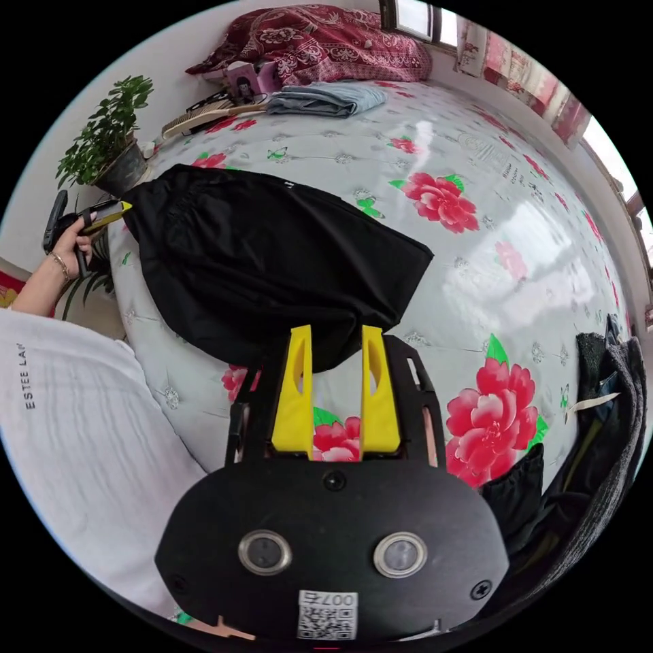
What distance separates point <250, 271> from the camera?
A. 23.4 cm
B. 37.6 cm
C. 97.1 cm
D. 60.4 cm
A
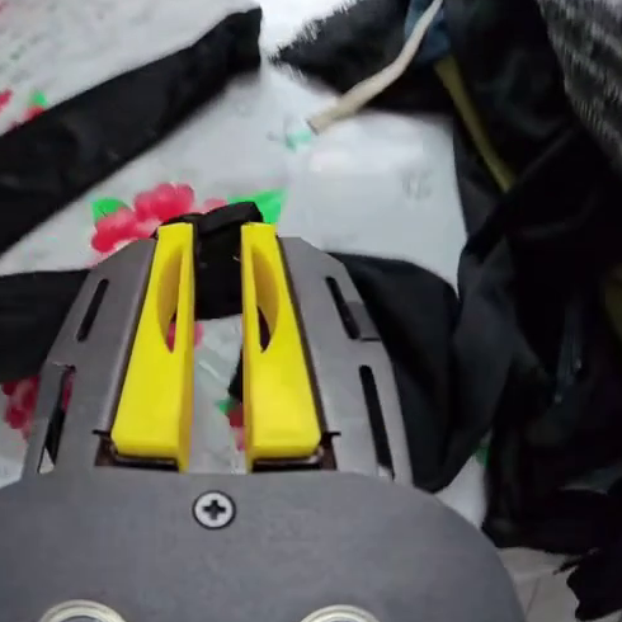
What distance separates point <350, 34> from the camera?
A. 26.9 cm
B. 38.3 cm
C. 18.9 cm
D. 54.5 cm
B
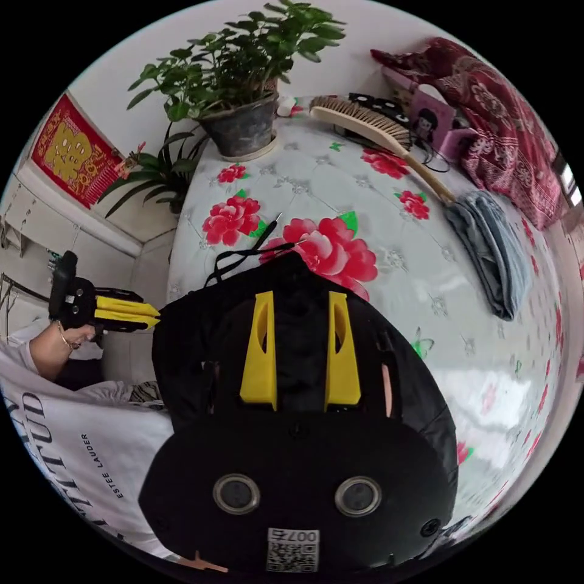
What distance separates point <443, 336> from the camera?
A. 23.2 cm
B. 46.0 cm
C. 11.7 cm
A
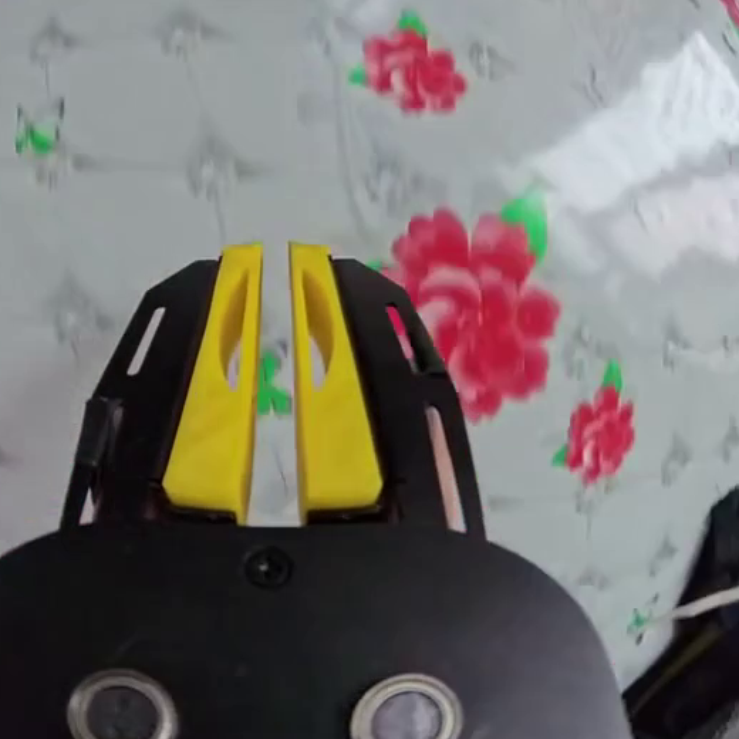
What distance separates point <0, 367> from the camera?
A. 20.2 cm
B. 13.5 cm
A
